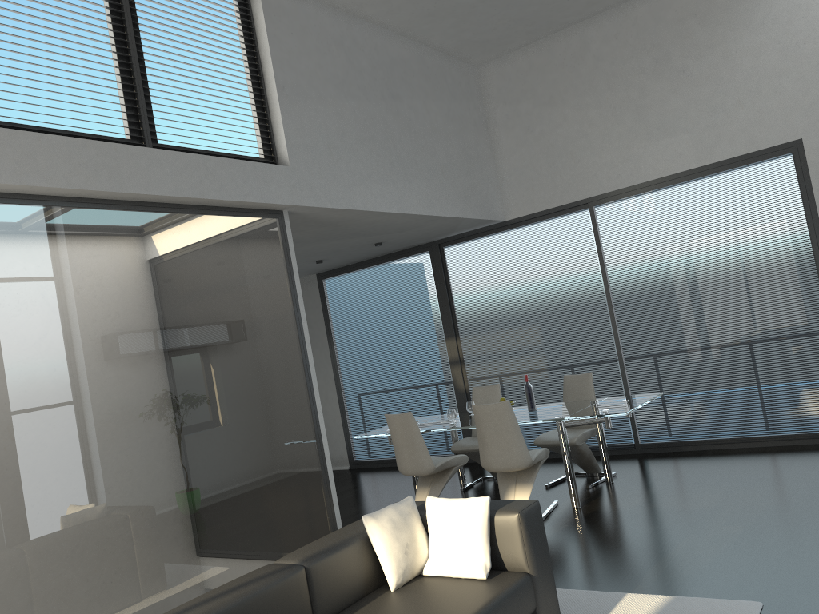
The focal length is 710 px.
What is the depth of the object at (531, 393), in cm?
643.3
